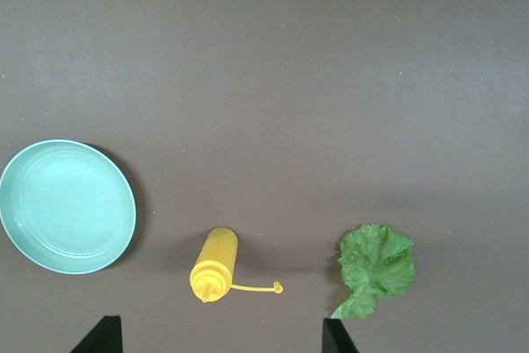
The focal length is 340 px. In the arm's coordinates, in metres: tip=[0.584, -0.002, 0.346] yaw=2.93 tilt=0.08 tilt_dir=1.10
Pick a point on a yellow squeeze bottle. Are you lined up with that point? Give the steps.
Yellow squeeze bottle: pixel (213, 270)
Where the gripper would land: (242, 196)
Error right in the picture: about -0.029 m
Error up in the picture: about -0.054 m
Picture right, in the arm's axes = (cos(yaw), sin(yaw)) = (cos(2.93), sin(2.93)) = (-0.978, 0.210)
Picture up, in the arm's axes = (-sin(yaw), cos(yaw)) = (-0.210, -0.978)
Move = error right * picture right + error up * picture up = -0.029 * (-0.978, 0.210) + (-0.054) * (-0.210, -0.978) = (0.040, 0.047) m
Goal = tip + move = (0.584, -0.002) + (0.040, 0.047) = (0.624, 0.045) m
Length of the move = sqrt(0.040^2 + 0.047^2) = 0.062 m
Lined up (within 0.02 m)? 0.062 >= 0.02, so no
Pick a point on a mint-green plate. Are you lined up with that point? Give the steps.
Mint-green plate: pixel (66, 203)
Where the gripper would land: (242, 196)
Error right in the picture: about -0.258 m
Error up in the picture: about -0.006 m
Picture right, in the arm's axes = (cos(yaw), sin(yaw)) = (cos(2.93), sin(2.93)) = (-0.978, 0.210)
Picture up, in the arm's axes = (-sin(yaw), cos(yaw)) = (-0.210, -0.978)
Move = error right * picture right + error up * picture up = -0.258 * (-0.978, 0.210) + (-0.006) * (-0.210, -0.978) = (0.254, -0.048) m
Goal = tip + move = (0.584, -0.002) + (0.254, -0.048) = (0.838, -0.050) m
Length of the move = sqrt(0.254^2 + (-0.048)^2) = 0.258 m
Lined up (within 0.02 m)? 0.258 >= 0.02, so no
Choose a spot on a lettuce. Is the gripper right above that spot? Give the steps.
Lettuce: pixel (376, 254)
Where the gripper would land: (242, 196)
Error right in the picture: about 0.198 m
Error up in the picture: about -0.090 m
Picture right, in the arm's axes = (cos(yaw), sin(yaw)) = (cos(2.93), sin(2.93)) = (-0.978, 0.210)
Picture up, in the arm's axes = (-sin(yaw), cos(yaw)) = (-0.210, -0.978)
Move = error right * picture right + error up * picture up = 0.198 * (-0.978, 0.210) + (-0.090) * (-0.210, -0.978) = (-0.175, 0.130) m
Goal = tip + move = (0.584, -0.002) + (-0.175, 0.130) = (0.409, 0.128) m
Length of the move = sqrt((-0.175)^2 + 0.130^2) = 0.218 m
Lined up (within 0.02 m)? 0.218 >= 0.02, so no
